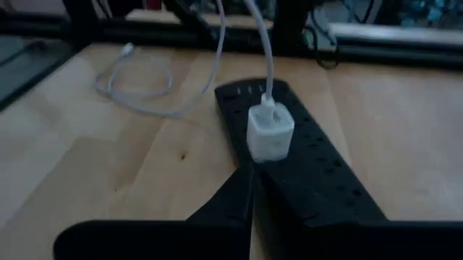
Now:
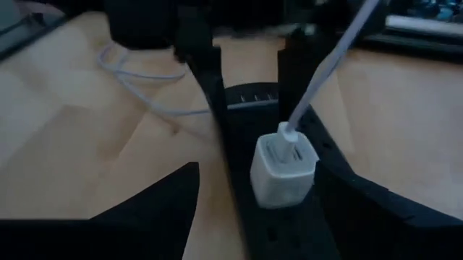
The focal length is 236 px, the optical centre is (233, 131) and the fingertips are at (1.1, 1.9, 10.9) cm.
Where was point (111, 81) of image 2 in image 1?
[119, 109]
